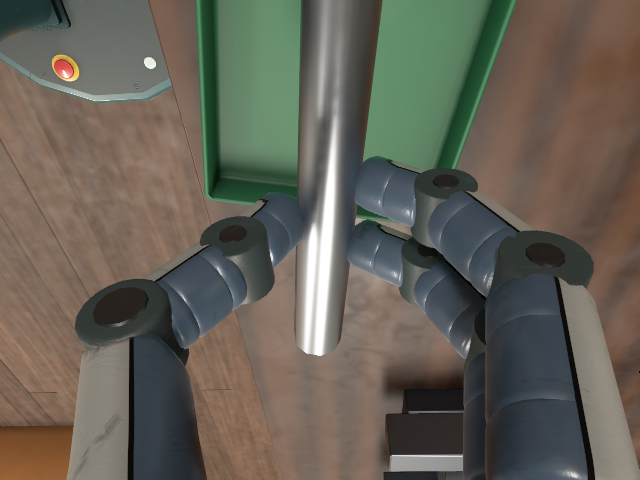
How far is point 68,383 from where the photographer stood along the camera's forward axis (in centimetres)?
184.8

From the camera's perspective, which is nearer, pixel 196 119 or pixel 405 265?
pixel 405 265

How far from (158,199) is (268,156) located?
108.1cm

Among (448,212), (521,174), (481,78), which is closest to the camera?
(448,212)

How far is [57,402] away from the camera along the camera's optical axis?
6.380 ft

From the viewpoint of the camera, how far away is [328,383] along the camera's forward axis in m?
0.416

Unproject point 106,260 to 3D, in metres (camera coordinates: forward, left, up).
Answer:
(1.401, 0.696, -0.067)

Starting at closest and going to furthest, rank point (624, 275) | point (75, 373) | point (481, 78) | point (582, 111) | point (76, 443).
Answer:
point (76, 443)
point (481, 78)
point (582, 111)
point (624, 275)
point (75, 373)

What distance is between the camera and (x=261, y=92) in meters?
0.238

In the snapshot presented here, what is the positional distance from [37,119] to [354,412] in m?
1.120

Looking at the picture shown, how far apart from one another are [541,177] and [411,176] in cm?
21.1

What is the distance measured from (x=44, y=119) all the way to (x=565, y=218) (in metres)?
1.231

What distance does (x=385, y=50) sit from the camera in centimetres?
22.3

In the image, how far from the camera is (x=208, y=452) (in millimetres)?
2205

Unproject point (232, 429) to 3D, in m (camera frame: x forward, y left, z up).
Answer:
(2.054, 0.418, -0.906)

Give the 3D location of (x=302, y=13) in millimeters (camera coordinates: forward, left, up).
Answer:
(84, 3, 44)

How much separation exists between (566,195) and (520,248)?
0.241 metres

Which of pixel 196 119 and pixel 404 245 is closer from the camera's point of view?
pixel 404 245

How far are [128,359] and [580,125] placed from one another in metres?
0.269

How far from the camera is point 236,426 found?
203.6cm

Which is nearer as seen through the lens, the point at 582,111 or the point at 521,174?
the point at 582,111

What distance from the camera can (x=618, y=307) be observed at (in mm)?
341

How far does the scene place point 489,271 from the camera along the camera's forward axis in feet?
0.254
